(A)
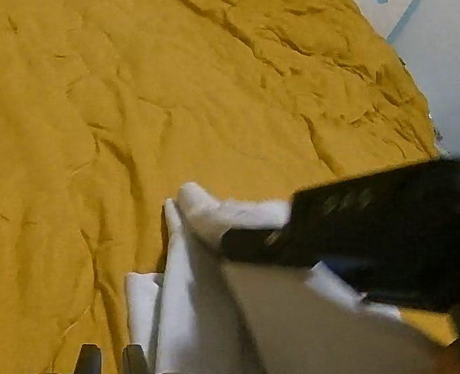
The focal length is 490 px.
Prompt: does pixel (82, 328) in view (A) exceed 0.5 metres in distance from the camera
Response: no

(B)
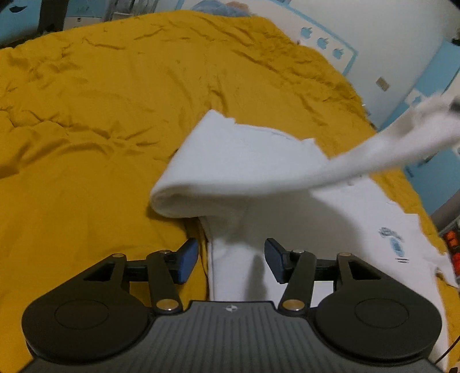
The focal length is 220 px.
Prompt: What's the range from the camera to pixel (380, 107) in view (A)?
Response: 1.28 metres

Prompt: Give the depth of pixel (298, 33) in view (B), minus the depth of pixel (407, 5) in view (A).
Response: -0.43 metres

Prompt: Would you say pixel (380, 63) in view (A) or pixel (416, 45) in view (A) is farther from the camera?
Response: pixel (416, 45) in view (A)

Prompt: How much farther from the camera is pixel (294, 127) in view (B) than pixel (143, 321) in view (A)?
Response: 0.21 metres

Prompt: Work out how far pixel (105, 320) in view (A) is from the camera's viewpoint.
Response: 0.23 metres

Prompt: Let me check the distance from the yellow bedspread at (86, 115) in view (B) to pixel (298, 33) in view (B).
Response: 1.81 metres

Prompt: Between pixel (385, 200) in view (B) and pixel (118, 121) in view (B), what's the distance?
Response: 0.55 metres

